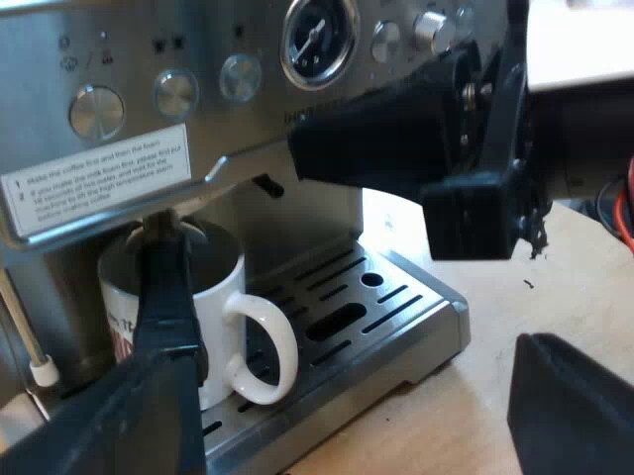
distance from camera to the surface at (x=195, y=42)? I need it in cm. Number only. 22.3
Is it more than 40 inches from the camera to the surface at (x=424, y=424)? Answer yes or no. No
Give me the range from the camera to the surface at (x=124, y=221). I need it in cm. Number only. 23.7
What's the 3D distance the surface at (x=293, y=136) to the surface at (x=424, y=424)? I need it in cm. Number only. 29.6
